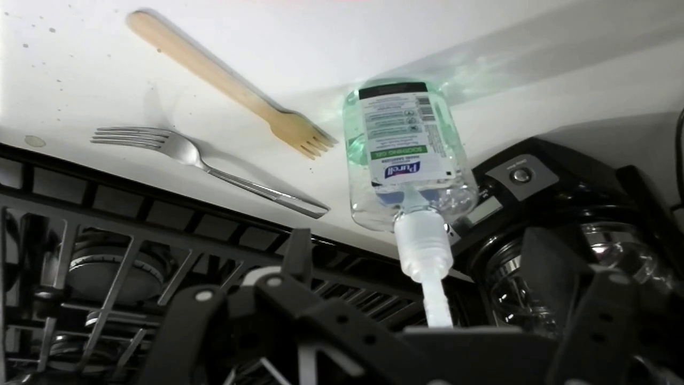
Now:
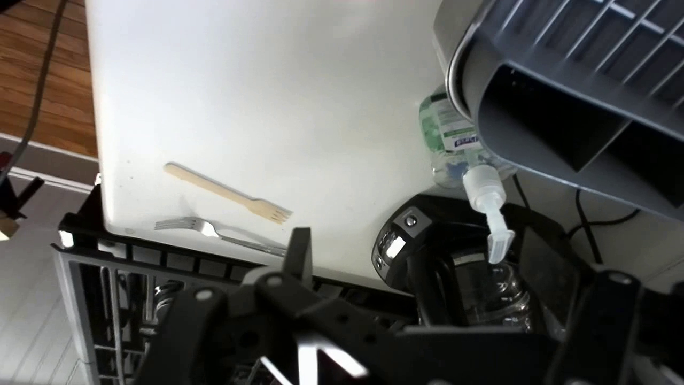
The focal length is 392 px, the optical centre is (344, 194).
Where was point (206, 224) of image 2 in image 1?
[186, 146]
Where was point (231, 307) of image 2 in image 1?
on the gripper
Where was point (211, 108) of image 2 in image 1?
out of view
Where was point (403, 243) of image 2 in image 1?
[498, 206]
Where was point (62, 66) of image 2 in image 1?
out of view
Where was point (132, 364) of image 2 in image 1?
[17, 340]
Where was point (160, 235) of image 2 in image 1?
[94, 155]
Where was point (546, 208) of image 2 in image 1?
[663, 178]
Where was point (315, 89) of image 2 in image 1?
out of view
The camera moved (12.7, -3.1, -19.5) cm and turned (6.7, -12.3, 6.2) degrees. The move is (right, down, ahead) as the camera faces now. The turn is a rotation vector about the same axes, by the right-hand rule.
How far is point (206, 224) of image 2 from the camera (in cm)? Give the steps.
Match in image 1: (186, 146)
Lens distortion: small
With the camera's turn undone = (186, 146) rotated by (-6.7, 12.3, -6.2) degrees = (276, 205)
Disparity in x = 276 − 206 = 70 px
Pixels from centre = 276 − 344 = -68 px
Depth = (focal length × move right − pixels from centre × move ahead) / disparity = (392 × 12.7 − (-68) × (-19.5)) / 70 = (4978.4 − 1326) / 70 = 3652.4 / 70 = 52.2 cm
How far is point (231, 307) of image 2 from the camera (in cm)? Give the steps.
Match in image 1: it moves with the camera, so can't triangulate
Depth by eye ≈ 11.0 cm
